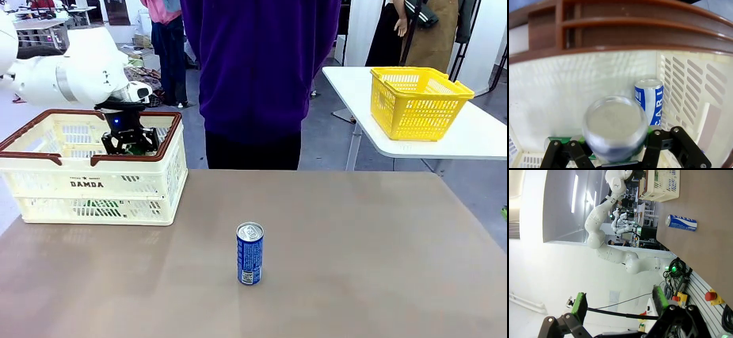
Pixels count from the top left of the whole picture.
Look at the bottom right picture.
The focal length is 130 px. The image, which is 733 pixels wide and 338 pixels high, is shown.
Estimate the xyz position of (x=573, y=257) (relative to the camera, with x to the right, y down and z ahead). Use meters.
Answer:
(-0.760, 0.016, 1.916)

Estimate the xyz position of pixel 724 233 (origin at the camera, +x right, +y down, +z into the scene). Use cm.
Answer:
(32.4, -7.0, 29.3)

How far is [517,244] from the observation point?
1.841 metres

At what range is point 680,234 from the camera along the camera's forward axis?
611mm

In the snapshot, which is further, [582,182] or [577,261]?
[582,182]

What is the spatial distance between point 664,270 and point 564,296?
2.013 m

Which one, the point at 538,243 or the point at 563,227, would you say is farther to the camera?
the point at 563,227

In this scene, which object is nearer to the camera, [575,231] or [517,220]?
[517,220]

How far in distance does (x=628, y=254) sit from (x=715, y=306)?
2.182 ft

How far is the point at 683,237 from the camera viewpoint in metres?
0.586

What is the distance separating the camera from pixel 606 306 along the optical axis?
87.50 inches

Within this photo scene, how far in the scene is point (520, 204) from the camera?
161.2 centimetres

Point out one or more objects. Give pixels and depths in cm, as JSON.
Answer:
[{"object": "blue can", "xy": [681, 222], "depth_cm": 45.9}, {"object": "counter", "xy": [705, 209], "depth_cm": 39.0}, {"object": "Shopping basket", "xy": [663, 185], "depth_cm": 60.7}]

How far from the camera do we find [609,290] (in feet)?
6.970

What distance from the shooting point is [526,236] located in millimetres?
1795

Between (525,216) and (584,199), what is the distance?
2062mm

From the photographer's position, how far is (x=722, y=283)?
0.285 m

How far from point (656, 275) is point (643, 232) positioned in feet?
3.641
